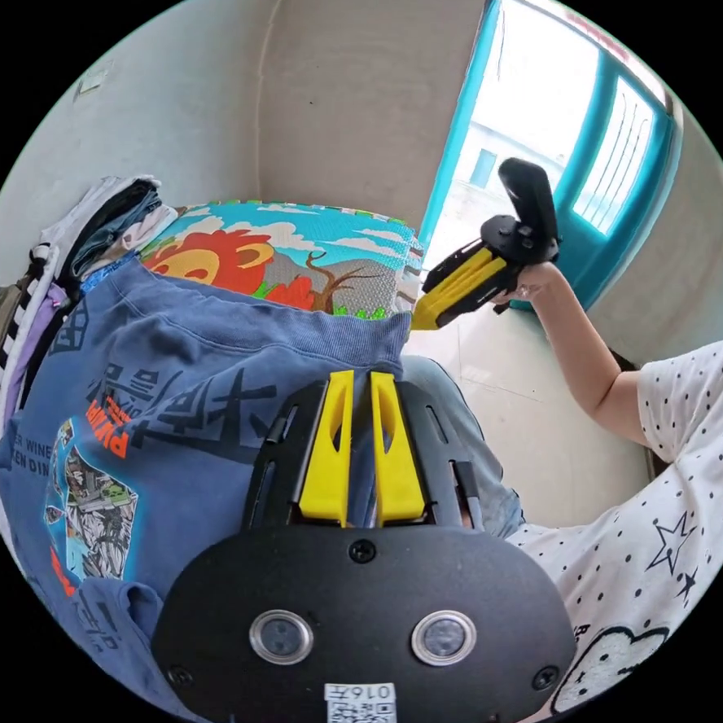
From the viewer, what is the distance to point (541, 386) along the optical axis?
4.107 feet

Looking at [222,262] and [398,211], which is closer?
[222,262]

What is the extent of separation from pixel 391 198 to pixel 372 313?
1.160 m

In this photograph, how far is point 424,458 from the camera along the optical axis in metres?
0.073

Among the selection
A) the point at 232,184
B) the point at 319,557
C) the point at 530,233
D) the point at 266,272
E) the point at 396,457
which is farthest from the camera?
the point at 232,184

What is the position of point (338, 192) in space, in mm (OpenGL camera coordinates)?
(-138, 960, -1102)

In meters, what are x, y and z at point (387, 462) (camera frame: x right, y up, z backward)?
(0.009, -0.034, -0.073)

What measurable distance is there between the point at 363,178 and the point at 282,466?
140.4 cm

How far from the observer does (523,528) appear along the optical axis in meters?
0.280

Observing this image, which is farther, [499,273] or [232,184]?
[232,184]

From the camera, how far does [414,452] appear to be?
2.99 inches

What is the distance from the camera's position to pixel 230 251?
1.165 ft

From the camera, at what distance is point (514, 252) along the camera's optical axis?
0.511 feet

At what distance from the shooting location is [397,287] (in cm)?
34.3

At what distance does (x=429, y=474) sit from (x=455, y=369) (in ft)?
4.112

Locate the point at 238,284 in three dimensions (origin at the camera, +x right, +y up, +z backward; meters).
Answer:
(-0.185, 0.117, -0.307)

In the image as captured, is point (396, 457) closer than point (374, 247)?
Yes

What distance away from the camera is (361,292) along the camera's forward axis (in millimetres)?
319

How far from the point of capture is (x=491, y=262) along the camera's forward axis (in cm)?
16.8

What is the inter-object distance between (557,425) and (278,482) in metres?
1.668

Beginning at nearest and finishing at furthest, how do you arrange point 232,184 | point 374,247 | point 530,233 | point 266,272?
point 530,233, point 266,272, point 374,247, point 232,184

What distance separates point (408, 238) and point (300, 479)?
499mm

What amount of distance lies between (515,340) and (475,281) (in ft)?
5.513
